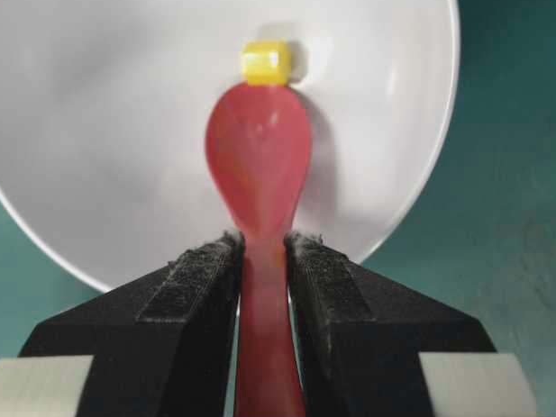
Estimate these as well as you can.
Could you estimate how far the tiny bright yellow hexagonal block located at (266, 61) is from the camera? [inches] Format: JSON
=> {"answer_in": 8.1}
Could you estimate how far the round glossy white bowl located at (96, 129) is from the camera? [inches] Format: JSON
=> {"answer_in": 8.5}
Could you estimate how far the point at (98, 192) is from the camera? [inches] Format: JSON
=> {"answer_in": 8.3}
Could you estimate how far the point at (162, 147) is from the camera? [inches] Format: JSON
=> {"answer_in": 8.9}
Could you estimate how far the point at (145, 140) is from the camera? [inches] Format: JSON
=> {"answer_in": 8.8}
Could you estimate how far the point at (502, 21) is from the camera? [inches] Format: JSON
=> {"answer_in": 8.1}
